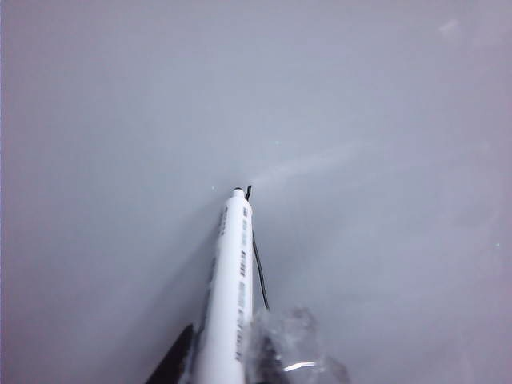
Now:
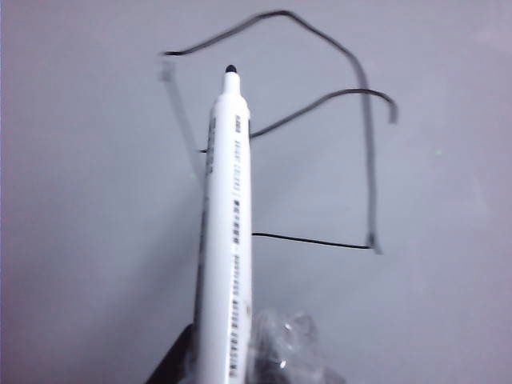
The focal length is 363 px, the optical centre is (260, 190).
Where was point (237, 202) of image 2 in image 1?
moved
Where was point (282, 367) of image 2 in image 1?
moved
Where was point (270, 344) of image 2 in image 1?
moved
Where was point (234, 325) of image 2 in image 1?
moved
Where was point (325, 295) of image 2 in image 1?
out of view
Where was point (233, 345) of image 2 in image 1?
moved
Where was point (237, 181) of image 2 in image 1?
moved
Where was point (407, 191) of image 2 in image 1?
out of view
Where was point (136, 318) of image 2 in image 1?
out of view
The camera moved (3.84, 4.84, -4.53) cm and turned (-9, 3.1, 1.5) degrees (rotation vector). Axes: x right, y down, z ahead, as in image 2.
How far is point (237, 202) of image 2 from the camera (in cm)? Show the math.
Same point in image 1: it moved, so can't triangulate
Depth ≈ 11.0 cm
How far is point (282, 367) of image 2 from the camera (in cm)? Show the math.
Same point in image 1: it moved, so can't triangulate
Depth ≈ 8.6 cm
